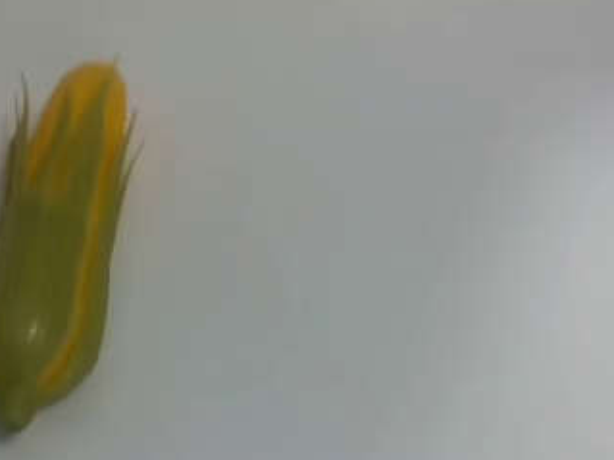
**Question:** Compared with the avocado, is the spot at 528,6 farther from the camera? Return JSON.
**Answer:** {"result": null}

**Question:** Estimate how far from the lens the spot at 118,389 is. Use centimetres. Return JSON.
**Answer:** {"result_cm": 47.2}

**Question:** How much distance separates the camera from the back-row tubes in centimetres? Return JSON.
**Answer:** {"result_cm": null}

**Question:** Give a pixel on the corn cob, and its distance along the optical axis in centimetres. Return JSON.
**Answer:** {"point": [52, 243], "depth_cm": 46.4}

